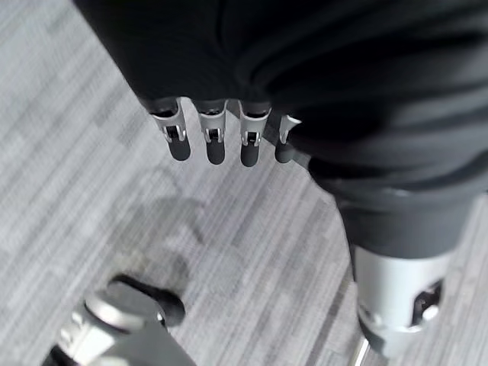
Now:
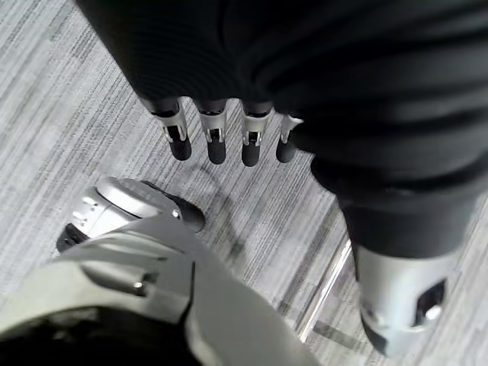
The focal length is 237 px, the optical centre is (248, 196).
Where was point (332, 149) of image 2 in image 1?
on the gripper
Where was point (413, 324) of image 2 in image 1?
on the gripper
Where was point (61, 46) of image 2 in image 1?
[95, 118]
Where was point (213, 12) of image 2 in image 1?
on the gripper
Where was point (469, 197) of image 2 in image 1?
on the gripper
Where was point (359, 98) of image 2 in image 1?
on the gripper
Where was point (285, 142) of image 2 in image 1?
on the gripper
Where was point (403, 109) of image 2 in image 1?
on the gripper
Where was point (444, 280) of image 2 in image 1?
on the gripper
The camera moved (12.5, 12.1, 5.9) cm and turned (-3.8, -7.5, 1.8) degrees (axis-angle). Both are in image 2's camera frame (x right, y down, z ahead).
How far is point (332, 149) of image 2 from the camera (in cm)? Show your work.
In image 1: it moves with the camera, so can't triangulate
Estimated depth ~ 5.8 cm
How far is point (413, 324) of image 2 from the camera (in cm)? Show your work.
In image 1: it moves with the camera, so can't triangulate
Estimated depth ~ 7.1 cm
